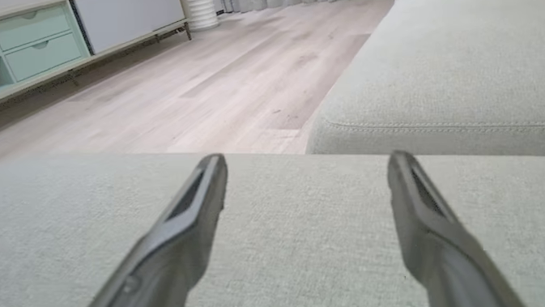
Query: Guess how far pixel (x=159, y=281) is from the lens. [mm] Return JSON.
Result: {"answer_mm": 73}
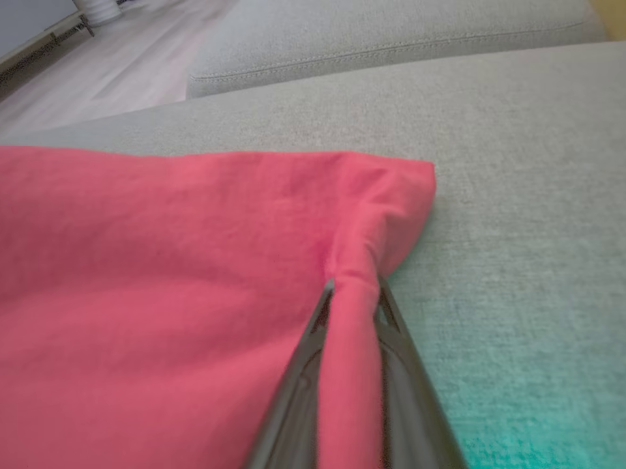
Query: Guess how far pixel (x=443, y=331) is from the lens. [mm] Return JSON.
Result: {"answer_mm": 92}
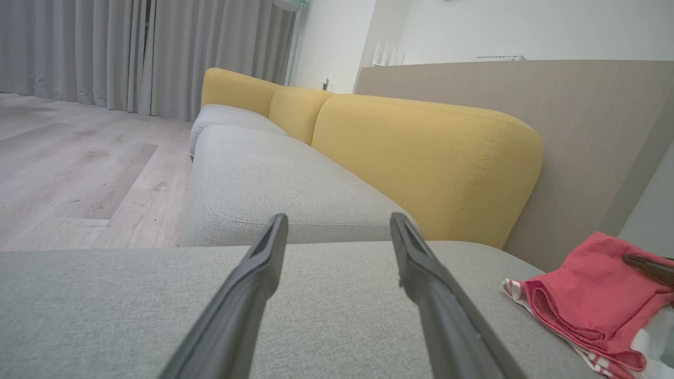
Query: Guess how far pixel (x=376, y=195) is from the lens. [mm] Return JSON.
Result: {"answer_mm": 775}
